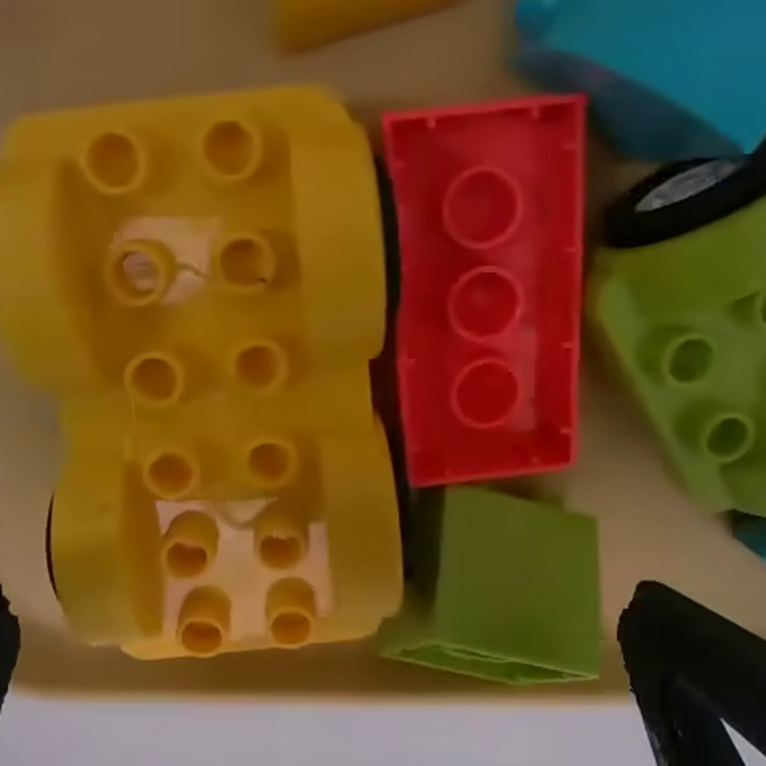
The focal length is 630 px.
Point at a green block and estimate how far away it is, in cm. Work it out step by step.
Location: (518, 579)
Opposite edges: (416, 568), (598, 608)
Size in the image = √((598 − 416)² + (608 − 568)²) = 186 px
Physical size ≈ 3.3 cm
Depth = focal length × physical size / size in the image = 630 × 3.3 / 186 = 11.2 cm
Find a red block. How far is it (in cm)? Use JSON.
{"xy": [439, 343], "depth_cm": 11.0}
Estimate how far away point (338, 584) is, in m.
0.108
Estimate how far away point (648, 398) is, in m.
0.106
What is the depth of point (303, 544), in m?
0.109
